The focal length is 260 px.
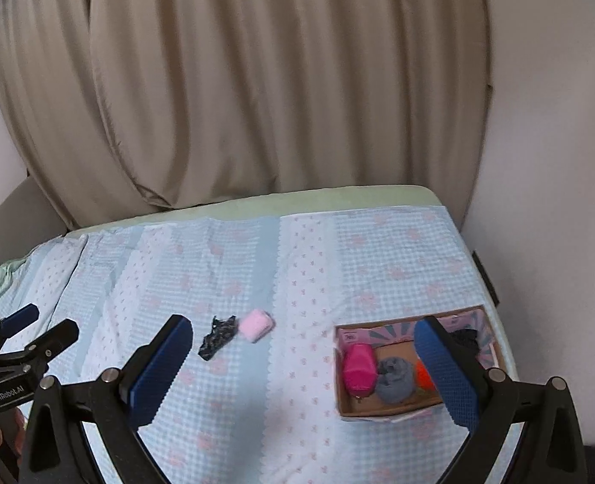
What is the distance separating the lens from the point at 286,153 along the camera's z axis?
2.849ft

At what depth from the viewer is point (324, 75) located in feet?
2.217

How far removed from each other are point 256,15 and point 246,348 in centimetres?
87.9

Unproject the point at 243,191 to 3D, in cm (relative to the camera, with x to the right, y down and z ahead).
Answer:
(-20.2, -18.6, 95.9)

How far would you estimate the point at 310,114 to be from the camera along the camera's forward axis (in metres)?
0.792

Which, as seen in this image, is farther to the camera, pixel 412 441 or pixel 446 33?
pixel 446 33

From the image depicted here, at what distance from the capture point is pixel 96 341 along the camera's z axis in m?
0.582

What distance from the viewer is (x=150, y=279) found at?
0.730 meters

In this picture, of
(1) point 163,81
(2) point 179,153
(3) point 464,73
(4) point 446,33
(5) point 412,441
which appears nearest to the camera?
(5) point 412,441

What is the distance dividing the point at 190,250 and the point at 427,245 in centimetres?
70.5

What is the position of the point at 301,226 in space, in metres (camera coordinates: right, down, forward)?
(0.013, -0.047, 0.790)

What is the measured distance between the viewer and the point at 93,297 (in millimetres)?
708

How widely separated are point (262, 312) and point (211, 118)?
619mm

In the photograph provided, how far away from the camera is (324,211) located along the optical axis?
82.1 cm

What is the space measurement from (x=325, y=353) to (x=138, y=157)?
88.8 cm

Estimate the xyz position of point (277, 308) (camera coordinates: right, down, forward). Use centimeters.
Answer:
(-4.7, 15.6, 60.6)

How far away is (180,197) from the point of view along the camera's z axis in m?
0.949

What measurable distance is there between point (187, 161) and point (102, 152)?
0.395 m

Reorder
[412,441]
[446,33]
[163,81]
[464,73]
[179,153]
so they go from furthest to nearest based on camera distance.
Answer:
1. [179,153]
2. [163,81]
3. [464,73]
4. [446,33]
5. [412,441]

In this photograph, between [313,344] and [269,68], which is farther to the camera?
[269,68]

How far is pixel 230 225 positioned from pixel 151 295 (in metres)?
0.339

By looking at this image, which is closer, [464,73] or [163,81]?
[464,73]

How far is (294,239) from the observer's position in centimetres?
75.6
